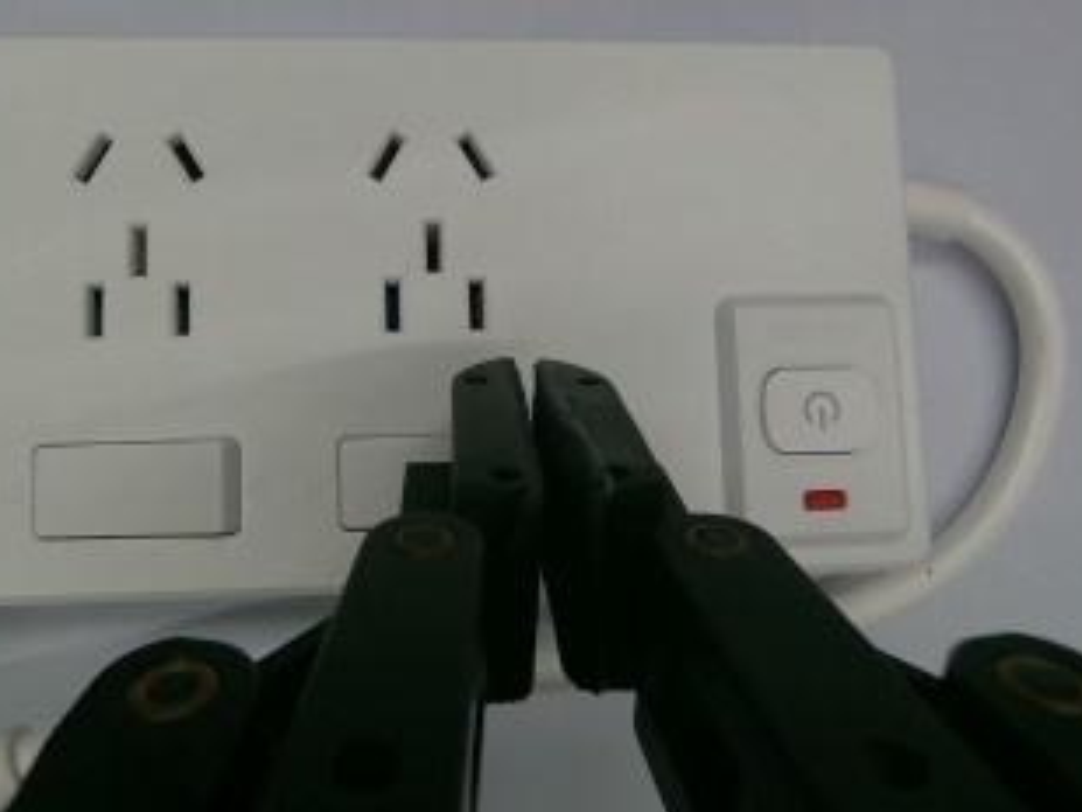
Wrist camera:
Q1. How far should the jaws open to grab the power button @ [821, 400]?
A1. 18 mm

